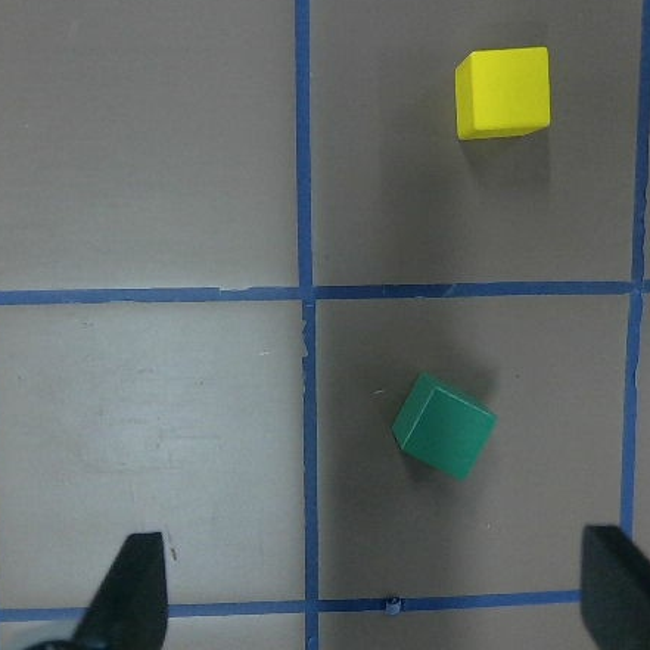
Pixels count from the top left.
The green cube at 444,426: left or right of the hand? right
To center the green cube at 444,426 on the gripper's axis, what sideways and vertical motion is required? The gripper should go 7.1 cm right and 6.1 cm down.
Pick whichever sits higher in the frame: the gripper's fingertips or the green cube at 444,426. In the frame, the green cube at 444,426 appears higher than the gripper's fingertips.
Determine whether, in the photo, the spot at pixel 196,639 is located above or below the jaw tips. The spot at pixel 196,639 appears below the jaw tips in the photo.
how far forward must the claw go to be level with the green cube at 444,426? About 29.1 cm, forward only.
